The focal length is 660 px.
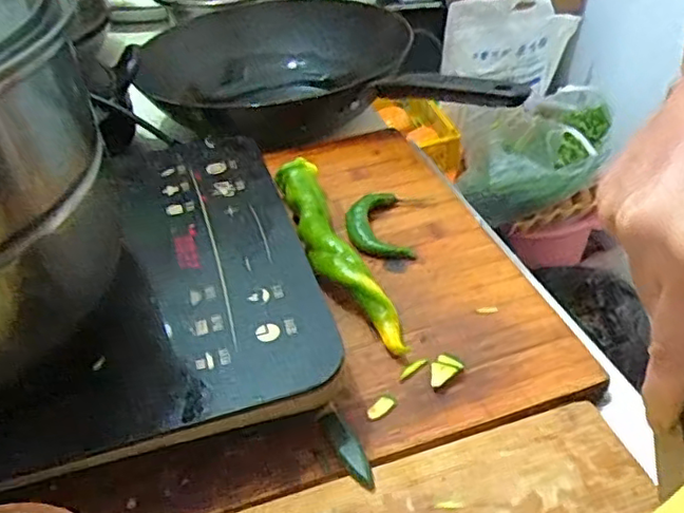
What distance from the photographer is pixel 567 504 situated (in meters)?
0.341

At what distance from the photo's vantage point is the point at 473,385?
0.413 meters

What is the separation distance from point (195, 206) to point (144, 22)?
0.764 metres

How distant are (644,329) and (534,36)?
2.239 feet

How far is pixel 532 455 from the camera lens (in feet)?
1.195

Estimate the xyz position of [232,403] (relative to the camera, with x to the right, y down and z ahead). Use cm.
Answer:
(-5.8, 7.8, 34.8)

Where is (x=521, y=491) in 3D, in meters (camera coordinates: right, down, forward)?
(0.095, 0.124, 0.347)

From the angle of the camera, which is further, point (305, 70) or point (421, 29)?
point (421, 29)

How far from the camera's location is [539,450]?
36.6 cm

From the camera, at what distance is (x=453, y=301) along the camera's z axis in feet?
1.549

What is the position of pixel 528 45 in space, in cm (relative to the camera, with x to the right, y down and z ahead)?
(41.9, -47.4, 147.5)

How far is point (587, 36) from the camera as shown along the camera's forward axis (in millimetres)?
1543

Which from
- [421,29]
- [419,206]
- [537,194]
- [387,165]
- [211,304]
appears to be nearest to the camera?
[211,304]

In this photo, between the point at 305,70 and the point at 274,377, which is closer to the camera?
the point at 274,377

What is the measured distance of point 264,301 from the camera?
1.347 feet

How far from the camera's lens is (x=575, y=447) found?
36.6 centimetres

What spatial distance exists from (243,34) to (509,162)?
2.138 ft

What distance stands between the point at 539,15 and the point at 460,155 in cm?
35.0

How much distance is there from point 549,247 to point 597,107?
1.071 feet

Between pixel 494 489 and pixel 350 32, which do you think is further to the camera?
pixel 350 32

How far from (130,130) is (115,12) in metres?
0.529

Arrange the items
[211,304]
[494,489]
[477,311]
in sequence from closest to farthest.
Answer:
[494,489] < [211,304] < [477,311]

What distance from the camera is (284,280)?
421 millimetres
